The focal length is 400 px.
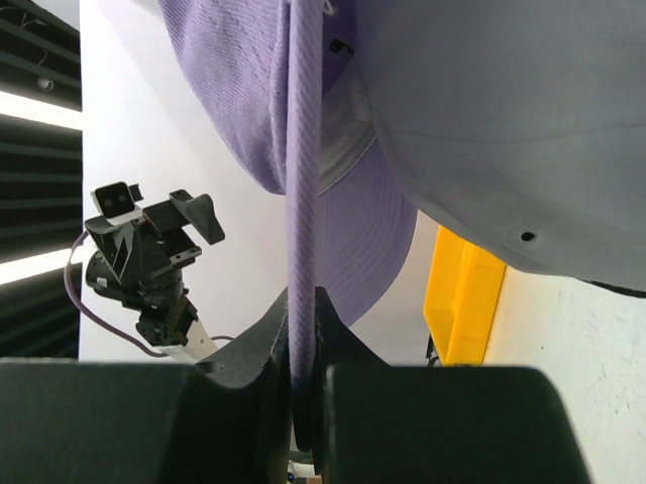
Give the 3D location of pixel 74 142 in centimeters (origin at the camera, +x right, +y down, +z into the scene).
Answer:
(-168.3, -71.1, 264.0)

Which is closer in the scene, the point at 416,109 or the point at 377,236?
the point at 416,109

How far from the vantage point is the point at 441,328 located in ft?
2.580

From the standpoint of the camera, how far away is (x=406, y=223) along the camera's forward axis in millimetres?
197

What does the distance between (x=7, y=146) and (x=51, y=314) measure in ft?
3.582

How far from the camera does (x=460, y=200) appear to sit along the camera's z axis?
0.111 meters

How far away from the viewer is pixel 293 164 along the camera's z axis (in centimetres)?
7.8

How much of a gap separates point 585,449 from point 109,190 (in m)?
0.602

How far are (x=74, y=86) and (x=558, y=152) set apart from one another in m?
3.134

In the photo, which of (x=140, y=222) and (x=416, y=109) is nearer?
(x=416, y=109)

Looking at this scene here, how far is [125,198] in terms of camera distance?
0.515m

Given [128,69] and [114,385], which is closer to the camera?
[114,385]

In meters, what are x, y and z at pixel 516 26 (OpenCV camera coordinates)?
(0.038, -0.044, 0.078)

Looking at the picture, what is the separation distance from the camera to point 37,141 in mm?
2353

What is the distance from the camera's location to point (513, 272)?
1.924ft

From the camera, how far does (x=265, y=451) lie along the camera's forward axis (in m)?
0.061

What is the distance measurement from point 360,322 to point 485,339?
1.359 ft
